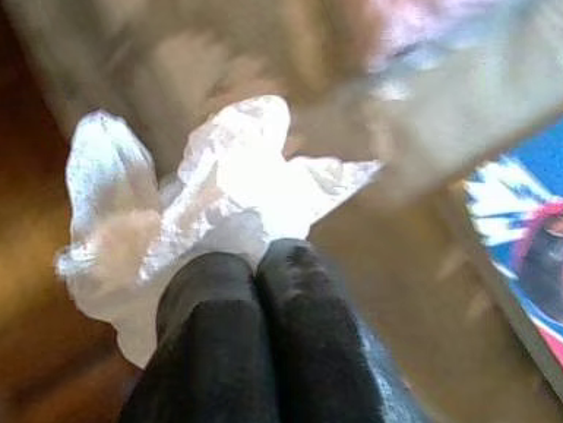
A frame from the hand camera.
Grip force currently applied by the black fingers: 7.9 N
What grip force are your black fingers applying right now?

My black fingers are applying a grip force of 7.9 N.

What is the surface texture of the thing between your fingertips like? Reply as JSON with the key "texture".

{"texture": "crumpled"}

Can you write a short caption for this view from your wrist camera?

A black gripper holds a crumpled white tissue above a blurred background.

What's the depth of the crumpled white tissue @ [190, 204] in this frame? Tell me briefly.

Looks like 0.104m.

Determine the distance from the crumpled white tissue @ [190, 204] to point [506, 406]. Tell me briefly.

Around 0.194m, point to point.

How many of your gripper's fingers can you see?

Two of my gripper's fingers are visible.

